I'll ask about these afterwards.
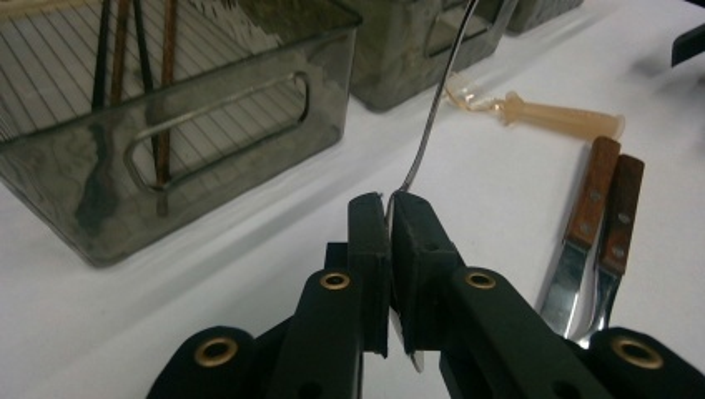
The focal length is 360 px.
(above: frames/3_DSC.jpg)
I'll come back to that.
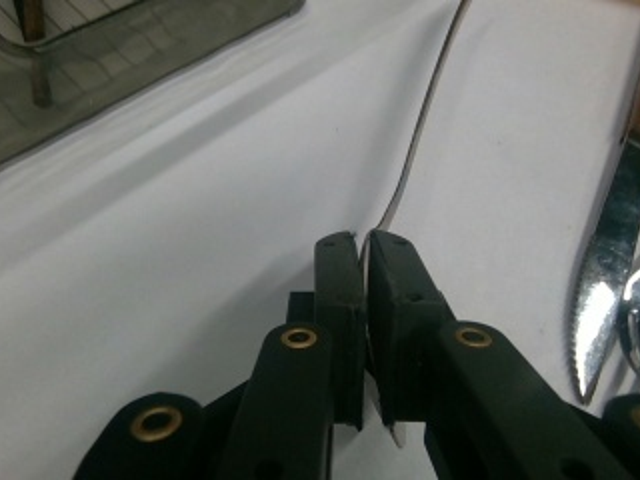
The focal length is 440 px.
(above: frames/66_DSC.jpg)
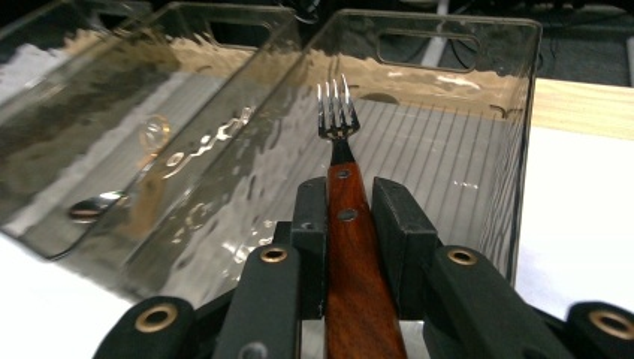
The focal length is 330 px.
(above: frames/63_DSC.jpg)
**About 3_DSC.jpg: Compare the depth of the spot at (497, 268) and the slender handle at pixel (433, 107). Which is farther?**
The slender handle at pixel (433, 107)

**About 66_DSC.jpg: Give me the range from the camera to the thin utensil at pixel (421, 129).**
Around 16.3 cm

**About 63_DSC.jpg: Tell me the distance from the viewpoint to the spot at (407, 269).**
Around 7.3 cm

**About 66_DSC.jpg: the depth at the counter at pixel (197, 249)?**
Around 13.1 cm

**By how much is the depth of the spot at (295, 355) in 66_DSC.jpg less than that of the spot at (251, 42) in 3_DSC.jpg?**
19.4 cm

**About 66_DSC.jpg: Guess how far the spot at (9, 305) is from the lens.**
Around 11.7 cm

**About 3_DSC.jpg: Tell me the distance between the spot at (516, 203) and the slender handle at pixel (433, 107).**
Around 8.6 cm

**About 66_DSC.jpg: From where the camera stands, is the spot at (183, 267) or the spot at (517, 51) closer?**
The spot at (183, 267)

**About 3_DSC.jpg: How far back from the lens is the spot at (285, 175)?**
Around 20.7 cm

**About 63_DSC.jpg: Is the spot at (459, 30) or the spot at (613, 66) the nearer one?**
The spot at (459, 30)

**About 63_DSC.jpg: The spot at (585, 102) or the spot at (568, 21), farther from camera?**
The spot at (568, 21)

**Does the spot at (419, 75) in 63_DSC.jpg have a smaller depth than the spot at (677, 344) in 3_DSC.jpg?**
No

